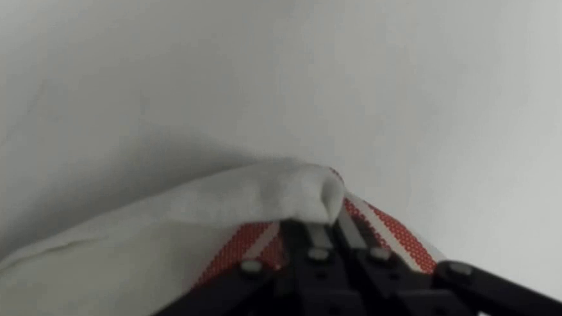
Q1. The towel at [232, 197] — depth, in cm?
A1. It's 16.8 centimetres away.

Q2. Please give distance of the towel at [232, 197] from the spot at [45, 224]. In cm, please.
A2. About 7.2 centimetres.

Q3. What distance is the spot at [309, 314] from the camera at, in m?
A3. Maybe 0.098 metres.

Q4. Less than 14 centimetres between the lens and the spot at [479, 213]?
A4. nope

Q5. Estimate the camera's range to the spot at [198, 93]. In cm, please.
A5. Approximately 18.7 centimetres.

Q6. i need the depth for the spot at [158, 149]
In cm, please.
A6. About 18.3 centimetres from the camera.

